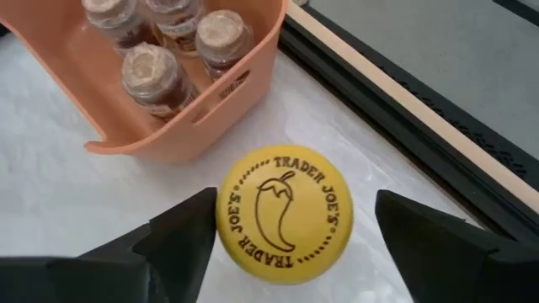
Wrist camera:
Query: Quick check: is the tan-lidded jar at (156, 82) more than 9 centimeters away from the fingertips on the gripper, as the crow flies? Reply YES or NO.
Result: YES
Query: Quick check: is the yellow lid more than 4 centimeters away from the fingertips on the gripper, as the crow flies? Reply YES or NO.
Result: NO
